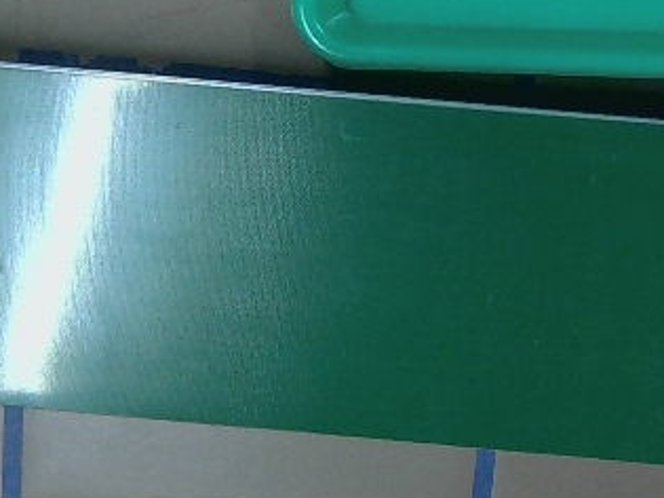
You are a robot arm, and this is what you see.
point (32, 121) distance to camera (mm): 435
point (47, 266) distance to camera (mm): 450
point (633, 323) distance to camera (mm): 411
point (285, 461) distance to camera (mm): 526
